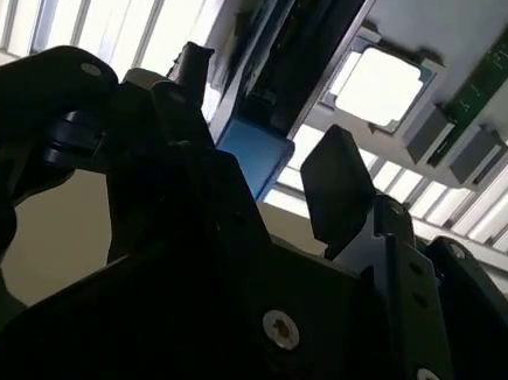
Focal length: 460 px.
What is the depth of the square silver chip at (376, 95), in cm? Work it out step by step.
Actual size: about 4.2 cm
Opposite edges: (364, 120), (396, 57)
Apparent size = sqrt((396 - 364)^2 + (120 - 57)^2) = 71 px
Distance = focal length * actual size / apparent size = 460 * 4.2 / 71 = 27.2 cm
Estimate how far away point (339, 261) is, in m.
0.116
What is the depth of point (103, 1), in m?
0.277
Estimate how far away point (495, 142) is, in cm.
28.8
